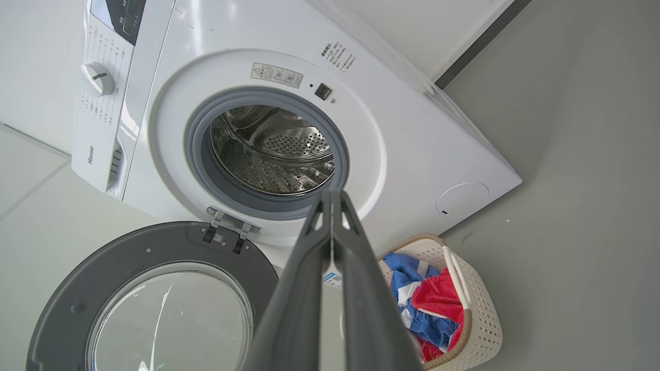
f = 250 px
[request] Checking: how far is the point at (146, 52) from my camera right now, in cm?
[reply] 38.9 centimetres.
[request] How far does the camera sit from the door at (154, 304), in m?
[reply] 0.497 metres.
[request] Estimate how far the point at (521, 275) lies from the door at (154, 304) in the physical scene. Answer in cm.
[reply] 71.7 centimetres.
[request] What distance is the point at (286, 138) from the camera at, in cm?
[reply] 91.5 centimetres.
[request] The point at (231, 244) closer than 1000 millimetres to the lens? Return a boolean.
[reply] True
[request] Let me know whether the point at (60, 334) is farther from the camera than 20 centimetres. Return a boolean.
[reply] True
